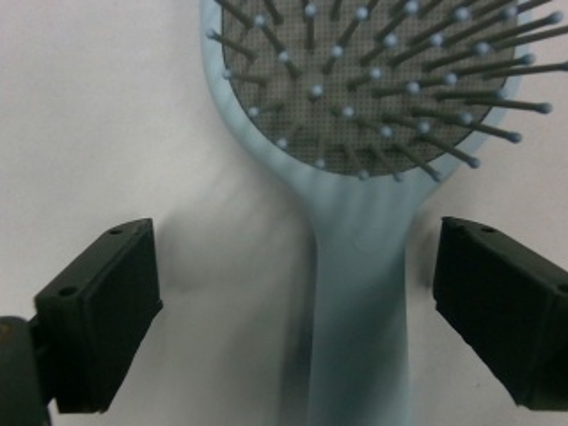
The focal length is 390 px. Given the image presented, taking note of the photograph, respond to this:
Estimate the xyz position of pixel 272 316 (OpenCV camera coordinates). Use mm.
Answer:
(-3, 30, 112)

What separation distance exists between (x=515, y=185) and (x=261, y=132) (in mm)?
76

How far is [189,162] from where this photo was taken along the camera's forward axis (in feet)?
0.35

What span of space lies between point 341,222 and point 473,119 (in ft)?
0.10

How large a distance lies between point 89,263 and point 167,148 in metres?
0.05

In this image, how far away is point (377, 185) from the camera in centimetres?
7.8

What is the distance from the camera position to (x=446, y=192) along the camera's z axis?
10.9cm

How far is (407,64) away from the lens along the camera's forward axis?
0.243ft

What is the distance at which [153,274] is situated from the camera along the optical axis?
0.09 metres

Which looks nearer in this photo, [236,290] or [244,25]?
[244,25]

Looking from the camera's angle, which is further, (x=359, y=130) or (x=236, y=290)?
(x=236, y=290)

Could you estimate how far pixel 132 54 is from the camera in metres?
0.10

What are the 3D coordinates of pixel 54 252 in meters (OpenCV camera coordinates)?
(-0.066, 0.011, 0.107)

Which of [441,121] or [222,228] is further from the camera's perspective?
[222,228]

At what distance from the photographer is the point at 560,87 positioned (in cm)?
10.5

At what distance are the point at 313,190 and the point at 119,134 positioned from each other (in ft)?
0.20

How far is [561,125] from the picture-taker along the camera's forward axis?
0.350ft

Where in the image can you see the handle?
(359, 300)
